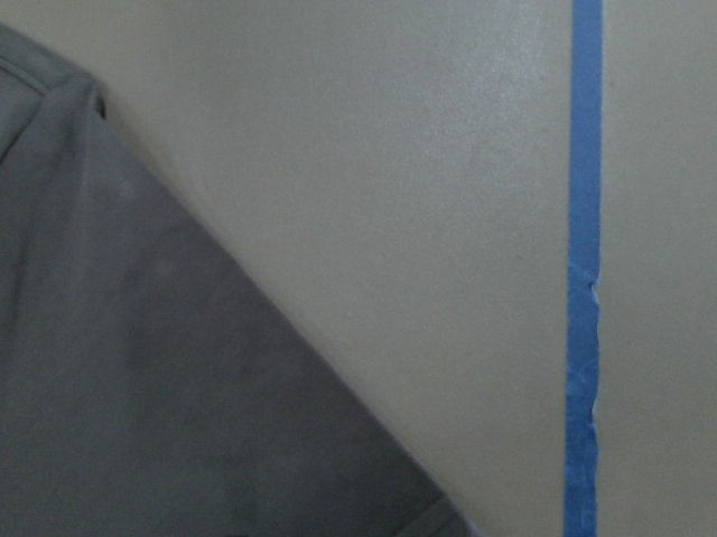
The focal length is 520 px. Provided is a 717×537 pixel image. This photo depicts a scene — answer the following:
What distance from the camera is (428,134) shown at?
180mm

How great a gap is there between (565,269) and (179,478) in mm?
144

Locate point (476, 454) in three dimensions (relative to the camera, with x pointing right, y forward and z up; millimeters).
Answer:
(37, 164, -60)

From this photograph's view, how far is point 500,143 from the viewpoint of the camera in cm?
17.7

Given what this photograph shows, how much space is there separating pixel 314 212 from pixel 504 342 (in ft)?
0.25

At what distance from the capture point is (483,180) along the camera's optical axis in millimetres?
176

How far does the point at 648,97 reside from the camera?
17.5cm

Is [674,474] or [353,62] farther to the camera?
[353,62]

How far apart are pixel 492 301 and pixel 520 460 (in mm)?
50

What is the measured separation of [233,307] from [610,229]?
0.13 metres

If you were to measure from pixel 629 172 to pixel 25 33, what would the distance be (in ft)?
0.74

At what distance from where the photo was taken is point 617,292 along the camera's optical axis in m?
0.17

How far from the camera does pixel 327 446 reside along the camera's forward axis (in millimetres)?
168

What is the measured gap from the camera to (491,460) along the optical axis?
163mm

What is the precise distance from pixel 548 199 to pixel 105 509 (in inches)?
7.05

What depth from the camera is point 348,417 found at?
169 mm

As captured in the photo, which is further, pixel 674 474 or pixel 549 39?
pixel 549 39

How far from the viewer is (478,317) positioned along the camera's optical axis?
170 mm

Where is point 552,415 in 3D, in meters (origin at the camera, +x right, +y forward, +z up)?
(0.061, 0.164, -0.047)

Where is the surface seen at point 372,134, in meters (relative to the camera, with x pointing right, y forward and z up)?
(0.004, 0.181, 0.046)
